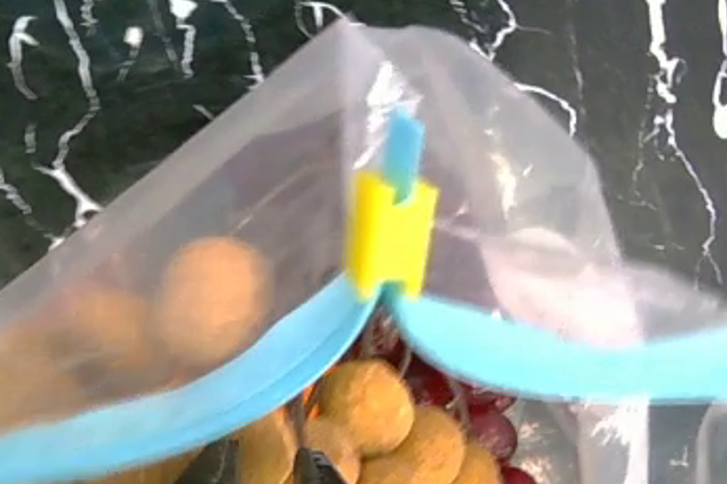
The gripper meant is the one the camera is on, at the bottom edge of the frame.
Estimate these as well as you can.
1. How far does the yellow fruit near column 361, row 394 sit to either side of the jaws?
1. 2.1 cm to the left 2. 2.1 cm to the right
2. 2.1 cm to the right
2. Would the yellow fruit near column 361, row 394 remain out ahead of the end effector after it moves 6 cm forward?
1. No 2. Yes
1. No
